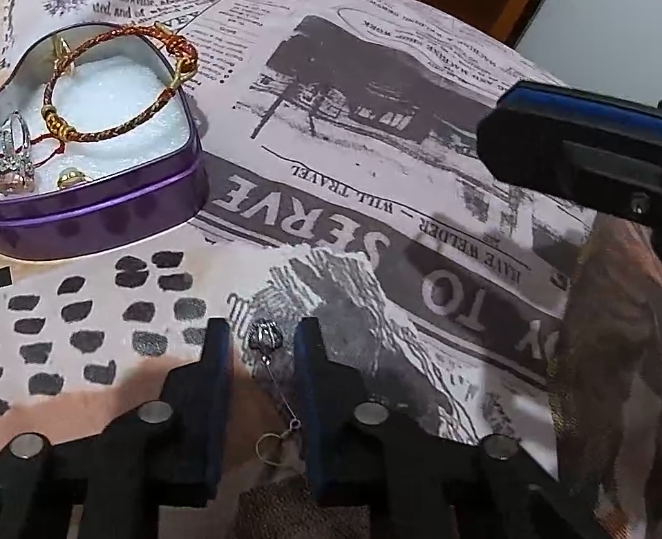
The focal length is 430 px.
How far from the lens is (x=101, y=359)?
0.114m

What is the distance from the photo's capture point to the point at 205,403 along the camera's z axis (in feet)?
0.273

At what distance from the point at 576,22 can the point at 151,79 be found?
1164mm

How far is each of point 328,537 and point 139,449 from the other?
0.221 feet

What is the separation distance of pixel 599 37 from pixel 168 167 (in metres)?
1.172

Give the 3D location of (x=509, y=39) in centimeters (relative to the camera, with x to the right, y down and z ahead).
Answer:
(54.4, -63.5, 102.2)

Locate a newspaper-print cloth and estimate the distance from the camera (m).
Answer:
(403, 111), 0.183 m

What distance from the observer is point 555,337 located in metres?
0.145

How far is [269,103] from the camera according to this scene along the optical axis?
0.173 m

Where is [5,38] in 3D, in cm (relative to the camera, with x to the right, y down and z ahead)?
(-16.8, -11.9, 14.9)

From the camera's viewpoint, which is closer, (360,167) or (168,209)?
(168,209)

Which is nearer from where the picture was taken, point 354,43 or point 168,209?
point 168,209

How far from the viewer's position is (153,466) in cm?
6.6

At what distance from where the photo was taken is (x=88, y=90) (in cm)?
13.5

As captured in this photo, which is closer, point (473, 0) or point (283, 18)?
point (283, 18)

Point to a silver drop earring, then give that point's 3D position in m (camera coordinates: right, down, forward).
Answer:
(266, 337), at (-0.019, 0.021, 0.128)

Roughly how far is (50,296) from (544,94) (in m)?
0.156

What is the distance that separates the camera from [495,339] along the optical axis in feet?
0.465

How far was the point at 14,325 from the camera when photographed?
0.359 feet

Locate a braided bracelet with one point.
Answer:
[120,84]
